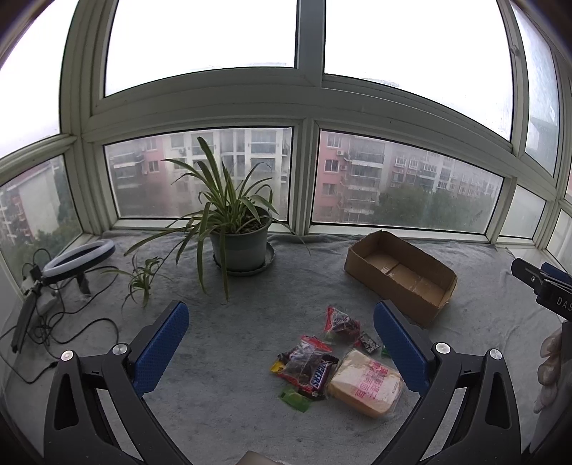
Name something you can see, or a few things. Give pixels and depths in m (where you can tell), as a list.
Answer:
- red packet (340, 320): 0.346 m
- potted plant (240, 233)
- ring light (80, 258)

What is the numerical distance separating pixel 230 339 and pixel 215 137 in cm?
49.3

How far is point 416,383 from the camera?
61 mm

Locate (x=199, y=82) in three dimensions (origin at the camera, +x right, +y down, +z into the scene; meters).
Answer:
(-0.198, -0.371, 0.404)

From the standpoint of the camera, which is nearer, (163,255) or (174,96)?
(174,96)

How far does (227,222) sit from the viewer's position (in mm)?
408

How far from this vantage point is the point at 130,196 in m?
0.627

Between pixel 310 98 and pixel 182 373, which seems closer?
pixel 182 373

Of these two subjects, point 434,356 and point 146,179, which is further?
point 146,179

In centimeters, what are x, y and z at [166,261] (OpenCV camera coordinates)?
(-29.9, 6.2, 51.4)

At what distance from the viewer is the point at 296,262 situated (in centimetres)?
54.2

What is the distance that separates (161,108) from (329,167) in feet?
1.585

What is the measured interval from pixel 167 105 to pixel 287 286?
0.531 metres

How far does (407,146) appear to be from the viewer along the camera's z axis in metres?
0.532

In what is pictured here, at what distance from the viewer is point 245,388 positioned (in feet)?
0.889

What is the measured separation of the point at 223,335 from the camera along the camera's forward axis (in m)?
0.354

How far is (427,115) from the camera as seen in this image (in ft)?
1.365

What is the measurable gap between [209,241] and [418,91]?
770mm
